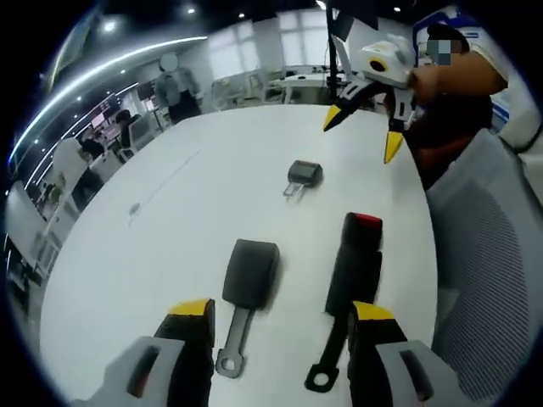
What's the distance from my viewpoint to the spot at (324, 315)? No need to be exact.
=> 6 inches
Depth of the spot at (308, 165) from the viewer? No need to be exact.
=> 11 inches
does the spot at (282, 151) sit closer to the lens than the spot at (250, 231) does
=> No
What's the additional depth of the spot at (263, 160) compared with the spot at (203, 217)? No need to be exact.
=> 3 inches
How far does the camera sit from the spot at (380, 153)? No need to be exact.
=> 13 inches
How far would I have to move to get from the spot at (250, 231) to the spot at (324, 315) in a straight line? No need to be exact.
=> 6 inches
